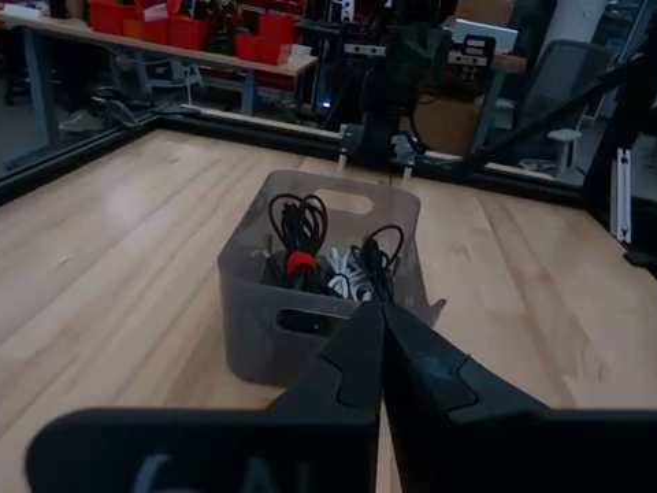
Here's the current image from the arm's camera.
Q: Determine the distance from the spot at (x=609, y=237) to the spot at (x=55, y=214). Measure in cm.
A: Approximately 70.6cm
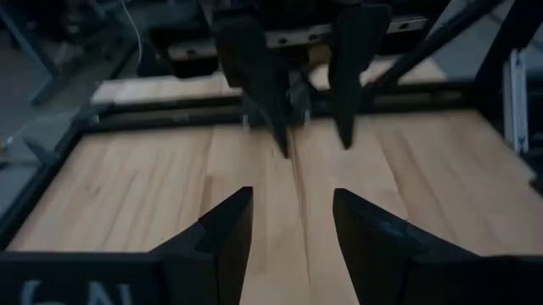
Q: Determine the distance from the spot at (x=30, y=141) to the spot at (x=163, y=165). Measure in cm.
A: Approximately 23.3cm
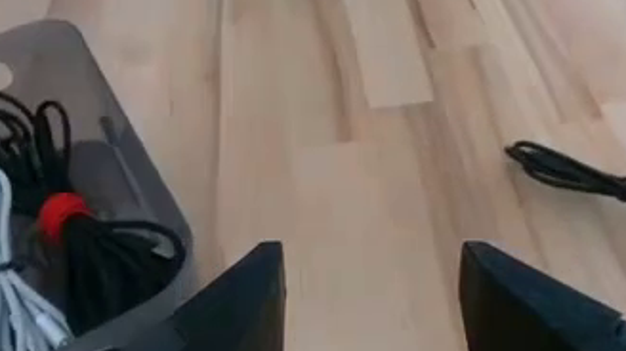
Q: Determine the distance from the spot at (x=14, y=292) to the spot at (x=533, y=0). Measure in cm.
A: Approximately 38.3cm
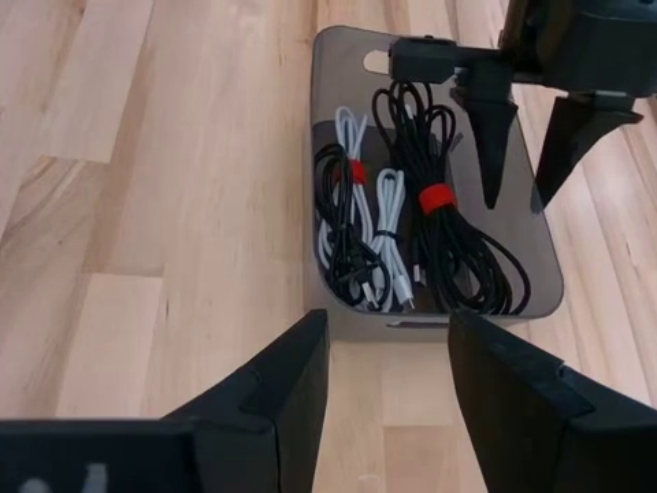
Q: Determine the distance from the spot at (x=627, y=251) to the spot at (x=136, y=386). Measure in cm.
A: Approximately 39.0cm
